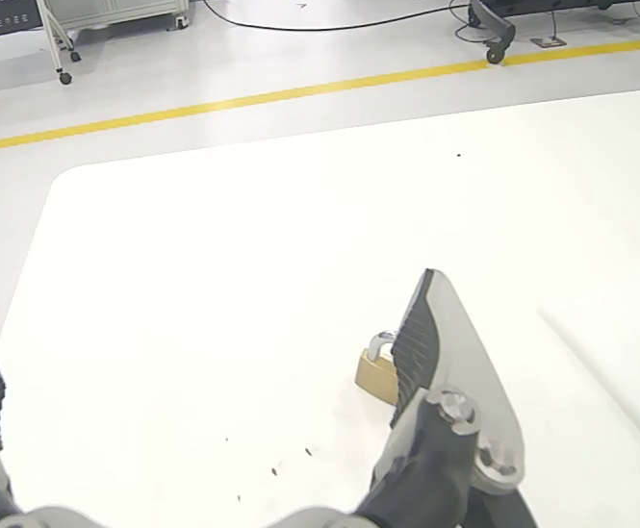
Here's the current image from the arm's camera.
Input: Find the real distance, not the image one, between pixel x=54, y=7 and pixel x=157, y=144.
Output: The straight-line distance between pixel x=54, y=7 and pixel x=157, y=144 is 1.745 m.
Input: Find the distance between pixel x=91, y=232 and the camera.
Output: Pixel x=91, y=232 sits 0.401 m from the camera.
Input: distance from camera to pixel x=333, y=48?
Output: Relative to the camera, pixel x=333, y=48 sits at a depth of 2.506 m.
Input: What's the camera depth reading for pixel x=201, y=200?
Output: The range from the camera to pixel x=201, y=200 is 0.433 m.
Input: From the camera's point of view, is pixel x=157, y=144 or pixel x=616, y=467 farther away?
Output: Ranking pixel x=616, y=467 and pixel x=157, y=144 by depth, the farther comes out as pixel x=157, y=144.
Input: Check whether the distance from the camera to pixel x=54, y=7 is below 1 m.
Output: No.
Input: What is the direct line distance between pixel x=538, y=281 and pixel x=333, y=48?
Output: From pixel x=538, y=281 to pixel x=333, y=48 it is 2.423 m.
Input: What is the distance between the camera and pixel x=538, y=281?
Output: From the look of it, pixel x=538, y=281 is 0.379 m from the camera.
